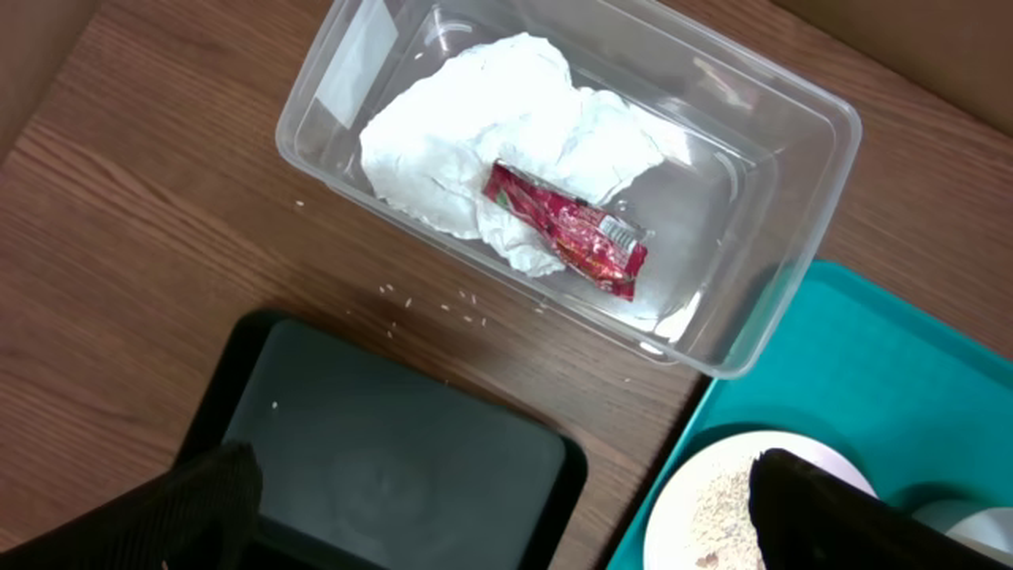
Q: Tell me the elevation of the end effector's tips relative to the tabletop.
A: around 309 mm
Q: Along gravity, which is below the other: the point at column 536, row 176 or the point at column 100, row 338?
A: the point at column 100, row 338
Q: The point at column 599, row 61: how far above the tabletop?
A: around 19 mm
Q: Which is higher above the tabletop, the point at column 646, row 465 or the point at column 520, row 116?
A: the point at column 520, row 116
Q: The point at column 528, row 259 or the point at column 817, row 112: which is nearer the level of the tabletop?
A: the point at column 528, row 259
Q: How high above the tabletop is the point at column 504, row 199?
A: around 33 mm
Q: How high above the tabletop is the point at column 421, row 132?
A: around 23 mm
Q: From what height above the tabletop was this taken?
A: around 405 mm
